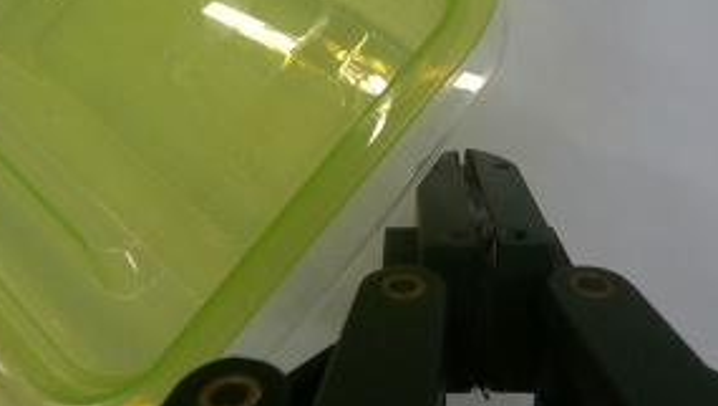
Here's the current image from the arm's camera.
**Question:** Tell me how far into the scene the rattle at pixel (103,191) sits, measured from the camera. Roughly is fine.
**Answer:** I can't tell, because I don't see any rattle.

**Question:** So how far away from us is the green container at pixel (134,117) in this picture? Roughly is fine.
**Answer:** Its depth is about 6 inches.

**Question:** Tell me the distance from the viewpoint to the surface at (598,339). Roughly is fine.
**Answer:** Approximately 2 inches.

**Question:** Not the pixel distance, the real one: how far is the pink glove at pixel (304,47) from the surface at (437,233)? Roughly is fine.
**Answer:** I'd need a view that shows the pink glove, and this one doesn't.

